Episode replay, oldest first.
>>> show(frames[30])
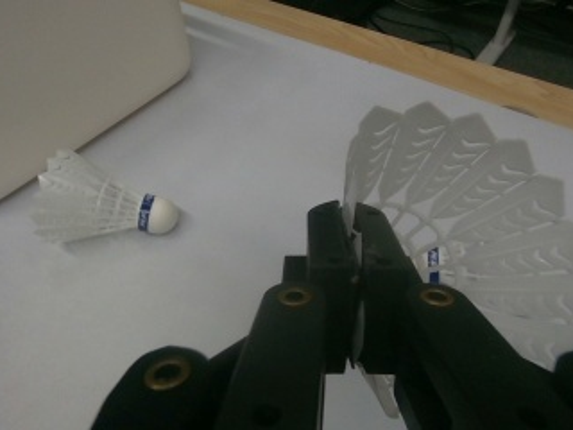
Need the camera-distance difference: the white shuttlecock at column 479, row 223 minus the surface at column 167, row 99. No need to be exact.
-22 cm
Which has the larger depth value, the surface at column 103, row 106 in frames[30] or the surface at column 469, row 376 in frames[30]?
the surface at column 103, row 106 in frames[30]
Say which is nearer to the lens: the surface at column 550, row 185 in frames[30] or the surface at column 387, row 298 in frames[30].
the surface at column 387, row 298 in frames[30]
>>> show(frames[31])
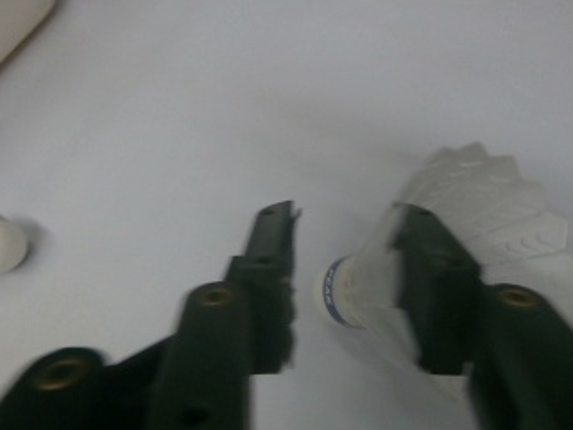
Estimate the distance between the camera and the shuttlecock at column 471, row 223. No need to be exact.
16 cm
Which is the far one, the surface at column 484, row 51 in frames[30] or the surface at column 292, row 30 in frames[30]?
the surface at column 484, row 51 in frames[30]
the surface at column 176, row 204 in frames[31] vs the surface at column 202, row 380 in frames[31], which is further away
the surface at column 176, row 204 in frames[31]
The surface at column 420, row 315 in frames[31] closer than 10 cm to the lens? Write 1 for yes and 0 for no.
1
